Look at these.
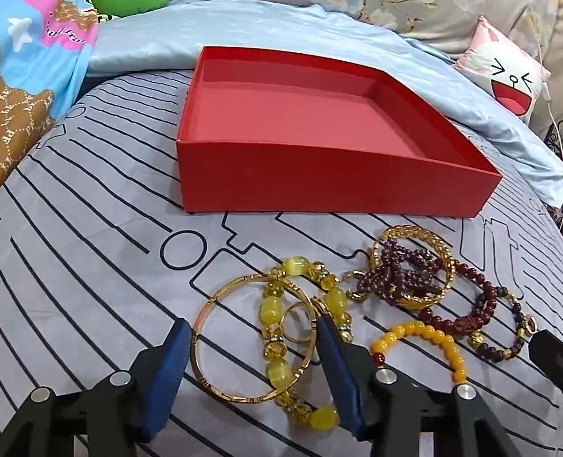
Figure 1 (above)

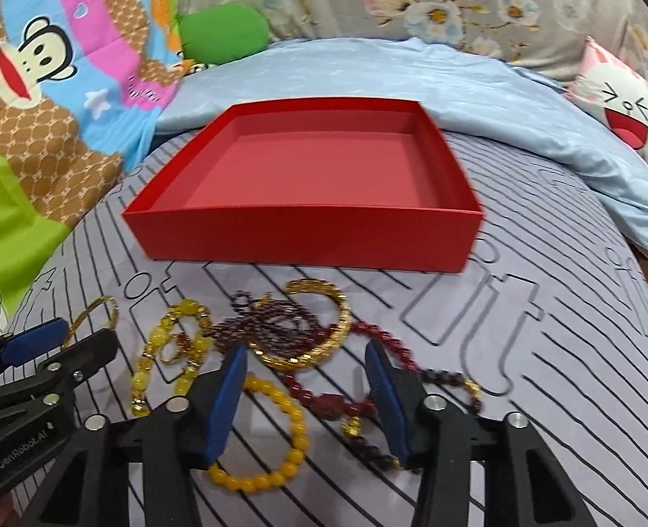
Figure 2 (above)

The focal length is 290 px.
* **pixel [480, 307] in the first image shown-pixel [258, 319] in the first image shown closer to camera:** pixel [258, 319] in the first image shown
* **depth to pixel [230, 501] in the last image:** 99 mm
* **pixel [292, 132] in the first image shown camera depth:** 251 mm
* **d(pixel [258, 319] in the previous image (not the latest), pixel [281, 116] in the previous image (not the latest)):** 208 mm
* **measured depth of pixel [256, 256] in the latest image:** 190 mm
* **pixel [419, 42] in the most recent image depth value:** 778 mm
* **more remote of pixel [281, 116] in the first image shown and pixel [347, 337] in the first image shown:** pixel [281, 116] in the first image shown
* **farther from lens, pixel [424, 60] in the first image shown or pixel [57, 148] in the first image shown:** pixel [424, 60] in the first image shown
